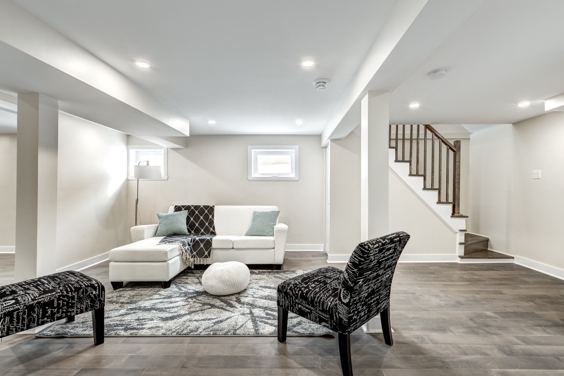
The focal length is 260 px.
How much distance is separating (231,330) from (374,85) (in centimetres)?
242

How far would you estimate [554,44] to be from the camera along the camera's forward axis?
202cm

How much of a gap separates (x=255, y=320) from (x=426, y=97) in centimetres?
307

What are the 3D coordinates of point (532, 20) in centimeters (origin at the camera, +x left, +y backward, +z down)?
(-164, -173, -110)

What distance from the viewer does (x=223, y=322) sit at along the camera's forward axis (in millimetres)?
2396

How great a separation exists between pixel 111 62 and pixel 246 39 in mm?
1307

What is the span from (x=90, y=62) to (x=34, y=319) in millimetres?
1984

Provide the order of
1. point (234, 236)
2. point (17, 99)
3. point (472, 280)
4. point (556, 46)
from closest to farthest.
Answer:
point (556, 46) < point (17, 99) < point (472, 280) < point (234, 236)

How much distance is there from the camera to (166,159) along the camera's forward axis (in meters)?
5.41

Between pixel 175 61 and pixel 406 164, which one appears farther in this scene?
pixel 406 164

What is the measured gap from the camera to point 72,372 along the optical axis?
175 centimetres

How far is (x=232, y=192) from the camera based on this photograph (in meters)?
5.45

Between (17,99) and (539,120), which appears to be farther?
(539,120)

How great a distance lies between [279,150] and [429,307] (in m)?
3.74

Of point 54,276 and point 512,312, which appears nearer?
point 54,276

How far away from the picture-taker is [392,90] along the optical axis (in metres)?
2.31

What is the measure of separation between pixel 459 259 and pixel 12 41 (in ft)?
19.1

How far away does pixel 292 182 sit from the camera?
5395mm

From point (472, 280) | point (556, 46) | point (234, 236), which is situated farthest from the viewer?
point (234, 236)

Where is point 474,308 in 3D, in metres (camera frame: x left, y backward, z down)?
(-1.96, -2.68, 1.23)

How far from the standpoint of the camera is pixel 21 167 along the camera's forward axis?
7.66 ft

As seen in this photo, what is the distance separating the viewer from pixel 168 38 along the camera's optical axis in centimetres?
196

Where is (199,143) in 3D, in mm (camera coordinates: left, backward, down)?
(1703, -5434, -916)
